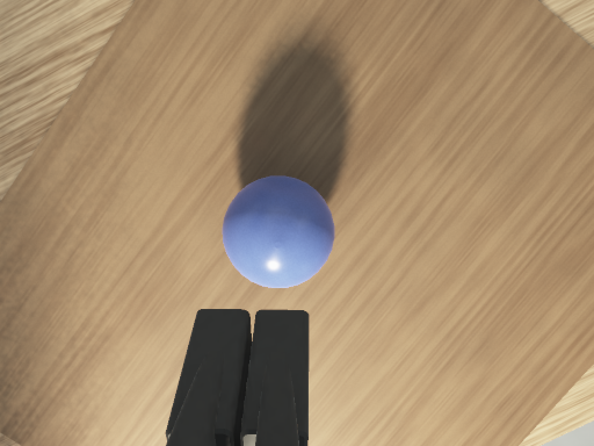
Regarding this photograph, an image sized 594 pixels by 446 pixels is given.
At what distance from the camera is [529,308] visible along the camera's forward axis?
0.919 feet

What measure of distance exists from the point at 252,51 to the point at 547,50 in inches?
5.47

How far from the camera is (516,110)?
0.26m

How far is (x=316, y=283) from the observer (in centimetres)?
27.5

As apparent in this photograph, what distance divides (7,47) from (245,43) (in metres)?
0.11

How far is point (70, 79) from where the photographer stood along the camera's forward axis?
254 millimetres

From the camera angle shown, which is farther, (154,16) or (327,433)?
(327,433)

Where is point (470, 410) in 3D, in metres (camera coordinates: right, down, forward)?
(0.093, 0.101, 0.291)

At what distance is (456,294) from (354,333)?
0.185 ft

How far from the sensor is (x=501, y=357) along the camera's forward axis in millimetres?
285

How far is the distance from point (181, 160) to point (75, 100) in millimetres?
56

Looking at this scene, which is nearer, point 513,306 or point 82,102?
point 82,102

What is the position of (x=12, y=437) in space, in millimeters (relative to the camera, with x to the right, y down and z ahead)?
(-152, 114, 288)

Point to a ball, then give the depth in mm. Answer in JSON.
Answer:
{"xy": [279, 231], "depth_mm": 218}

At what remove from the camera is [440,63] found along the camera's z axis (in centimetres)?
25.5

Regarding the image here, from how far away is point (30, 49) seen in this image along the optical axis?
251mm

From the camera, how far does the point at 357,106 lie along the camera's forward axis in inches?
10.17
